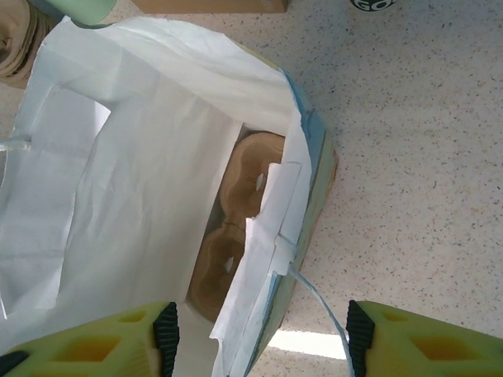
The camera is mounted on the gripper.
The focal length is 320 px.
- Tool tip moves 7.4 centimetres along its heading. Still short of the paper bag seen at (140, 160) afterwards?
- Yes
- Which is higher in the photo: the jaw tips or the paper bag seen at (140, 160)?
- The paper bag seen at (140, 160)
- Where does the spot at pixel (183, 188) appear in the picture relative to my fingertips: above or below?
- Above
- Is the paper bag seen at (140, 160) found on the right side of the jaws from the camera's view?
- No
